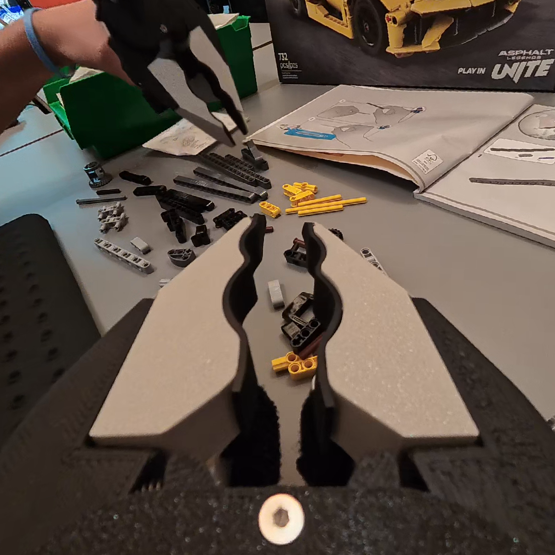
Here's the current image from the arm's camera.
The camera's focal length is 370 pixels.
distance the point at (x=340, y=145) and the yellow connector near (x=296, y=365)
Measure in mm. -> About 245 mm, straight-line.
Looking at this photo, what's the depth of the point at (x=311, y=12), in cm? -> 48.7 cm or so.
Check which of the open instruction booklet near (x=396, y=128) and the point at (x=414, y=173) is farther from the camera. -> The open instruction booklet near (x=396, y=128) is farther.
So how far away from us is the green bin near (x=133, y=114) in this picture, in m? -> That's 0.502 m.
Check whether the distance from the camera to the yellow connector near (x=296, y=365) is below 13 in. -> yes
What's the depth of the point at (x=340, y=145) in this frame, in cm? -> About 36.7 cm.
